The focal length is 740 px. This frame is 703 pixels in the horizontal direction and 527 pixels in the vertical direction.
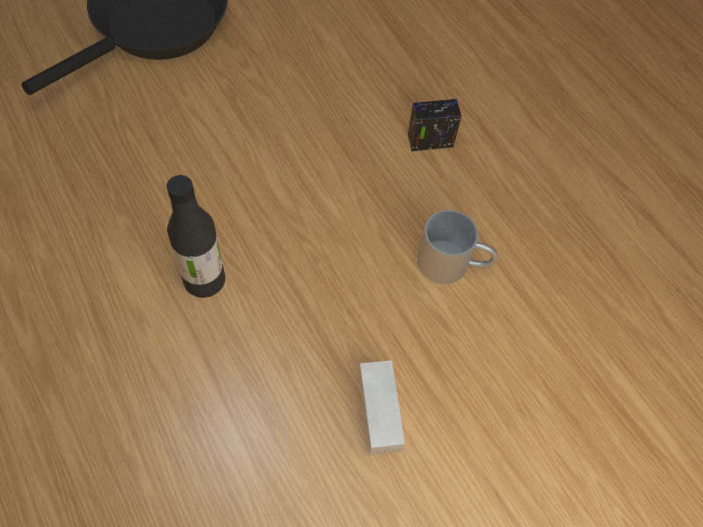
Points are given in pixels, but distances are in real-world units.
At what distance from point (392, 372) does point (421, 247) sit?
0.193 m

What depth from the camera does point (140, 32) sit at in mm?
1293

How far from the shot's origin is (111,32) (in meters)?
1.291

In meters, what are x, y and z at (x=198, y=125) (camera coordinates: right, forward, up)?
(-0.250, 1.203, 0.225)

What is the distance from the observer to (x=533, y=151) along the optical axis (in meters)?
1.208

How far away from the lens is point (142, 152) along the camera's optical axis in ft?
3.839

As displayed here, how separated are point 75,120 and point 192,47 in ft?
0.767

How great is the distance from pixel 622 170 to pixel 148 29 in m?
0.844

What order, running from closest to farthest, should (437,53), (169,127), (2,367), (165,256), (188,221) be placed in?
(188,221) < (2,367) < (165,256) < (169,127) < (437,53)

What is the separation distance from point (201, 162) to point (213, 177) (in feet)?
0.122

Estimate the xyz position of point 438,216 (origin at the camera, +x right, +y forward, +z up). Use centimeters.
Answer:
(12.4, 104.7, 6.7)

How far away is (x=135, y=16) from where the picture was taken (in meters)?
1.313

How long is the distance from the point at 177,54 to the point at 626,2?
83.9 centimetres

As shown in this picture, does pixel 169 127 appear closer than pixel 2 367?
No

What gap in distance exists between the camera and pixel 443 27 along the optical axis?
134.1cm

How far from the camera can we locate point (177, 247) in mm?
936

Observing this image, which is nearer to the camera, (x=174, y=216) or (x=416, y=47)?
(x=174, y=216)

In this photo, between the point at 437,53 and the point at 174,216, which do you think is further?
the point at 437,53

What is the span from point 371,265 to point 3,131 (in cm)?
63.0

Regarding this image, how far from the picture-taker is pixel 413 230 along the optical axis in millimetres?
1122

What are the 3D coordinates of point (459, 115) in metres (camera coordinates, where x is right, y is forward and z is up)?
(0.166, 1.136, 0.228)

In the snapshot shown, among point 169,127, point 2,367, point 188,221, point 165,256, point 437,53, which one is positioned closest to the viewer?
point 188,221

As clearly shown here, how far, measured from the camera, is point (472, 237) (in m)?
1.050
